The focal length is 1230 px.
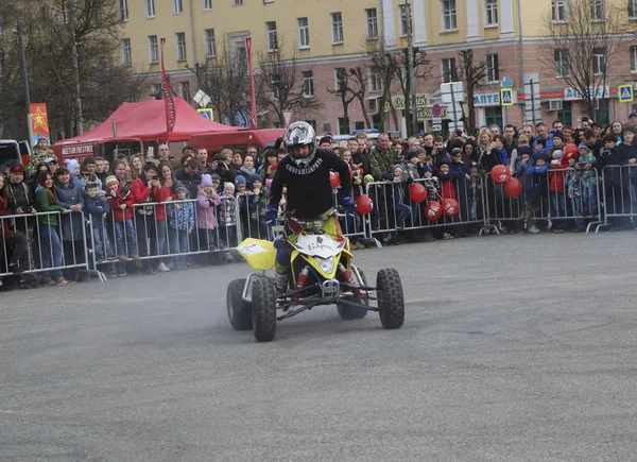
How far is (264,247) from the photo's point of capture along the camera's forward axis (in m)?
12.3

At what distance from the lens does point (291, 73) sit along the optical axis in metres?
78.1

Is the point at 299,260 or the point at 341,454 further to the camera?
the point at 299,260

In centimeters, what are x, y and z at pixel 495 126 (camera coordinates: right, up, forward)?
(358, 211, 2489)

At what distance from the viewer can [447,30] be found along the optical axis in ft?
241

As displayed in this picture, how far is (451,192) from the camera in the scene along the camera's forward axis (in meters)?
22.9

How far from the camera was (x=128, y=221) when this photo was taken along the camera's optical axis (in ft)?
63.7

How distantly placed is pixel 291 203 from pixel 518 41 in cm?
6014

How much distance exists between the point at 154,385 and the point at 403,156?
13.9 meters

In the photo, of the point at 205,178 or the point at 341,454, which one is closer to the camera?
the point at 341,454

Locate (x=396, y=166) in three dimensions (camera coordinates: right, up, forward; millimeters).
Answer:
(1416, 1175, 22297)

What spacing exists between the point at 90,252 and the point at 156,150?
21325 millimetres

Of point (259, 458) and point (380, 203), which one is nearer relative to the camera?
point (259, 458)

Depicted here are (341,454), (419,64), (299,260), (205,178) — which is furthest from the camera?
(419,64)

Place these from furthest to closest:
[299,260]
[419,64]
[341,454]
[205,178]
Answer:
[419,64], [205,178], [299,260], [341,454]

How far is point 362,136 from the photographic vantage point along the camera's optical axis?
22656 millimetres

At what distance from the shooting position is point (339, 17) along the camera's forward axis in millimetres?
79375

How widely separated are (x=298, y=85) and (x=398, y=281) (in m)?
69.3

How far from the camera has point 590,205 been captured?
21953 mm

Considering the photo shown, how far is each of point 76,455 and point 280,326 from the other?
17.0 ft

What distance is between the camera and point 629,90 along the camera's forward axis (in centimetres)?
4328

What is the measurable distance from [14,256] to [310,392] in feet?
34.0

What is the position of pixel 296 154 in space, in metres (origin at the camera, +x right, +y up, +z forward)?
(-0.21, 0.73, 11.75)
